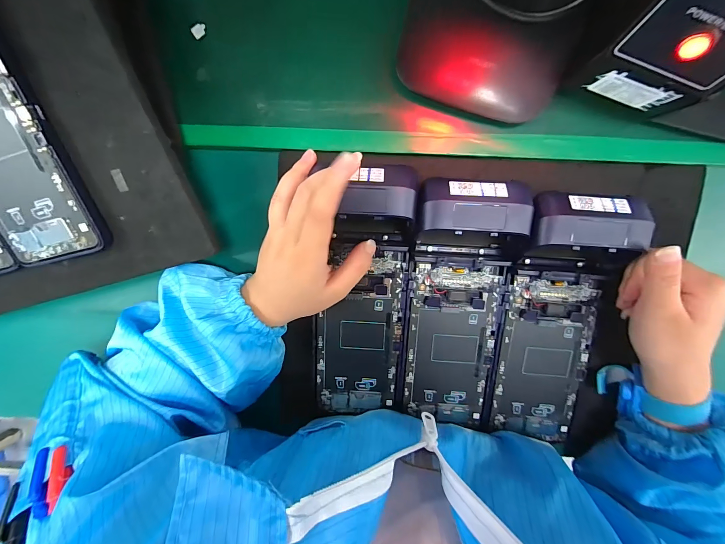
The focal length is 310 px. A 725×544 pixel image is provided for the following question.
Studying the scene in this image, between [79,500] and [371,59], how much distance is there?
329 mm

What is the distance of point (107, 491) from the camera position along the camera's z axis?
6.71 inches

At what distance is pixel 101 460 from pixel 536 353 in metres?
0.323

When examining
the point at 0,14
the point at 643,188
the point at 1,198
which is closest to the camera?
the point at 0,14

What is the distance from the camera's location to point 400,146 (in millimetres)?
254

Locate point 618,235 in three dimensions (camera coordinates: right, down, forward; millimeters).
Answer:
(175, -25, 214)

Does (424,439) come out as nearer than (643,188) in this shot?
Yes

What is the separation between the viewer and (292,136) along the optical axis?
25.4cm

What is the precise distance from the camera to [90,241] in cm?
22.2

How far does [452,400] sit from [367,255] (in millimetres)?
161

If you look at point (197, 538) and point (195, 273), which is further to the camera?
point (195, 273)

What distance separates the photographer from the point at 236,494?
0.531 feet

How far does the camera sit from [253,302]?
245 millimetres

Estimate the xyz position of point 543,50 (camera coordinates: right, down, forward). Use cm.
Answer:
(12.8, -15.6, 22.1)

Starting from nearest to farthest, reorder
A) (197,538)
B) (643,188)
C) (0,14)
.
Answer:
(197,538)
(0,14)
(643,188)

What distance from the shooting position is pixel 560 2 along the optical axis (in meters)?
0.210

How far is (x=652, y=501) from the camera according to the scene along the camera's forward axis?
25.3cm

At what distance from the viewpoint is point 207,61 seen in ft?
0.814

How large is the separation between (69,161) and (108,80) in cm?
6.1

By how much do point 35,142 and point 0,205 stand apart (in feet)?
0.198

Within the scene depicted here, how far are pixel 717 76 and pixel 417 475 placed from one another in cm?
30.8

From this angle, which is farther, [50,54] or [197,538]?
[50,54]

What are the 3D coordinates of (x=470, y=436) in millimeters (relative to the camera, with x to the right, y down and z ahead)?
(90, 137, 260)
